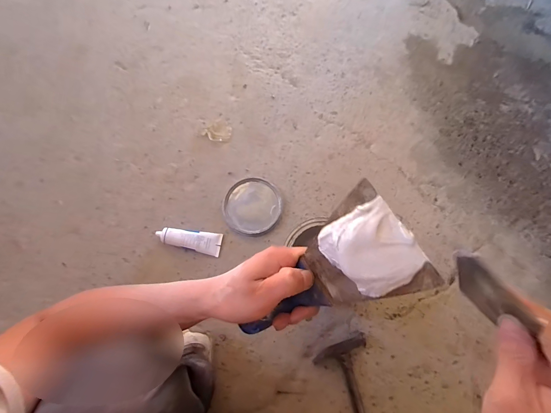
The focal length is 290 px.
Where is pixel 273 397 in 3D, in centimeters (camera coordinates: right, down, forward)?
(-0.3, 41.4, 63.3)

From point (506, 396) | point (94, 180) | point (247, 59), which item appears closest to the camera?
point (506, 396)

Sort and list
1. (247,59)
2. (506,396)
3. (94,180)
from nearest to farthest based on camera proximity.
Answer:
(506,396) < (94,180) < (247,59)

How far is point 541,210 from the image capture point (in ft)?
2.404

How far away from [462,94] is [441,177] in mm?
271

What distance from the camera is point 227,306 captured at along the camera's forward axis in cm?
26.9

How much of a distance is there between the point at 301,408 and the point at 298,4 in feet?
3.547

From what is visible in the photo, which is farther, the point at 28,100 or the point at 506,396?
the point at 28,100

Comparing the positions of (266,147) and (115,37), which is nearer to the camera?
(266,147)

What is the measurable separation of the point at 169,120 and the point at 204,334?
1.780ft

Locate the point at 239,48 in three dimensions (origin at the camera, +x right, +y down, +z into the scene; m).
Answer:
(-0.105, -0.459, 0.850)

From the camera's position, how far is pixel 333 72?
0.828 m

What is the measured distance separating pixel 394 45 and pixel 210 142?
2.002ft

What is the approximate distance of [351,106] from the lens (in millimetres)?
802

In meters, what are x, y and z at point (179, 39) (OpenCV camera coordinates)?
(-0.279, -0.484, 0.849)

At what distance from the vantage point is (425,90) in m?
0.822

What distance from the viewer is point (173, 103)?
80.3 centimetres

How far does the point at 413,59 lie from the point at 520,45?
334 mm

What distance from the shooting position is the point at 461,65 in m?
0.844

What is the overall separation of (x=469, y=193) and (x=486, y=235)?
108 mm

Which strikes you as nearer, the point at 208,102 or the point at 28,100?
the point at 208,102

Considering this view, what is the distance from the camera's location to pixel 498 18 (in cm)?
89.9

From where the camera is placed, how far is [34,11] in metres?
0.892
